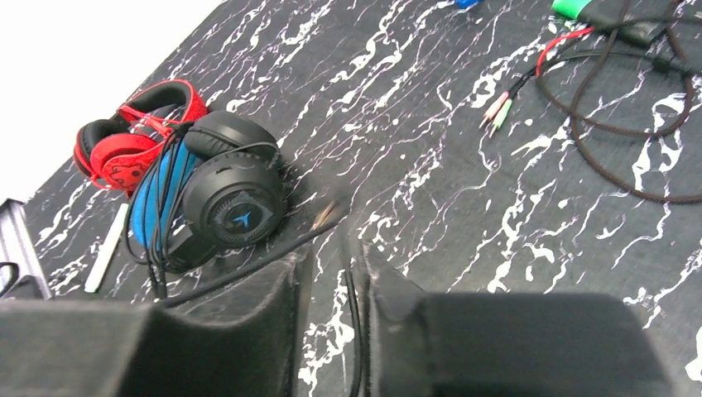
Query: Does pixel (551, 216) lie farther from the camera than the red headphones at pixel (132, 141)?
Result: no
Query: Does pixel (151, 147) lie farther from the camera than pixel (658, 84)?
Result: yes
Query: Does pixel (377, 228) lie farther from the camera than pixel (66, 146)?
Result: no
Query: How far are pixel (66, 146) and the red headphones at pixel (132, 141) from each other (metres)? Roughly is fine.
Result: 0.30 meters
